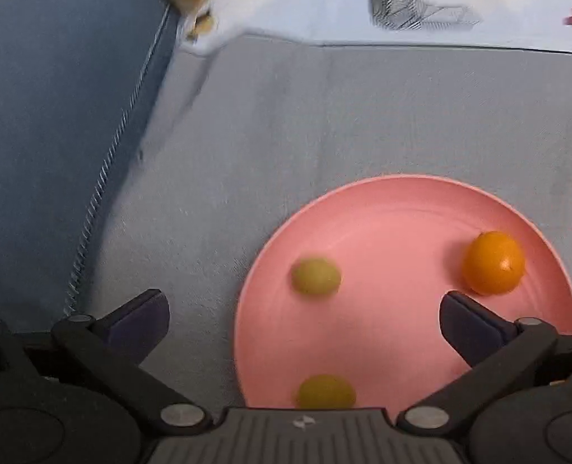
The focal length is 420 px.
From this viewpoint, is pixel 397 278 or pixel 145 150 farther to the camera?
pixel 145 150

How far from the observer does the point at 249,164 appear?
30.4cm

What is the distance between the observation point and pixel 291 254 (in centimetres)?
24.9

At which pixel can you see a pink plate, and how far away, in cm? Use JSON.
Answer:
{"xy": [391, 211], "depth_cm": 26.1}

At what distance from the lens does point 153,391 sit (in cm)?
7.1

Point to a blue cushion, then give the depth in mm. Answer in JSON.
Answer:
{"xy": [10, 88], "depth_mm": 203}

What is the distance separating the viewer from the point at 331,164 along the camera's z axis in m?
0.30

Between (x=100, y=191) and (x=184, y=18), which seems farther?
(x=184, y=18)

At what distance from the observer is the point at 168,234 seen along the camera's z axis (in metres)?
0.27

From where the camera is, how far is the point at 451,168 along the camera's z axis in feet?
0.95

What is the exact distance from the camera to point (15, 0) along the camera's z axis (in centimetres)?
23.9

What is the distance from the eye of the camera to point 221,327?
241 millimetres

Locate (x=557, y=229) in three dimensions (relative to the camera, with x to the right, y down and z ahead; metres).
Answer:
(0.191, 0.002, 0.251)

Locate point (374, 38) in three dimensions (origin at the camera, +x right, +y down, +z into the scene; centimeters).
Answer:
(8.7, -19.1, 37.5)

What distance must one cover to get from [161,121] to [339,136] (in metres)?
0.15

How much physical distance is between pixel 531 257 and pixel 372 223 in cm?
10.4

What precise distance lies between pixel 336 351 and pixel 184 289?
3.93 inches

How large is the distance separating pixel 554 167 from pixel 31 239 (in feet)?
1.19

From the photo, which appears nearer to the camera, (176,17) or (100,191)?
(100,191)
